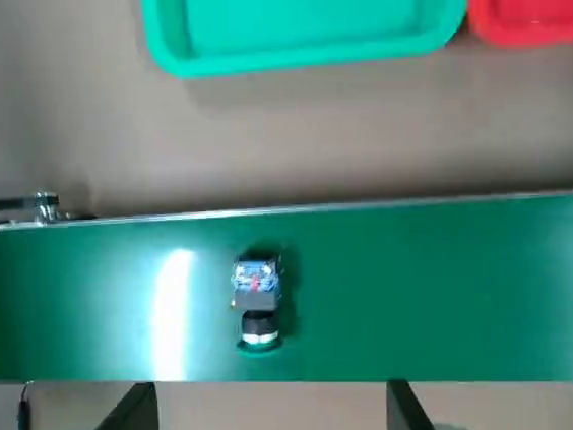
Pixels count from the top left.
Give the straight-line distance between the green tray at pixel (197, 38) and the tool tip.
Estimated at 33.0 cm.

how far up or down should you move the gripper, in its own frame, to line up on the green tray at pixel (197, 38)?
It's 22.0 cm up in the gripper's frame.

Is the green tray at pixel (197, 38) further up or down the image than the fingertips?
In the image, the green tray at pixel (197, 38) appears further up.

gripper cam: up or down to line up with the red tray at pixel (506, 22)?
The answer is up.

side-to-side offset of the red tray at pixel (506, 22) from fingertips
18.0 cm to the right or so.

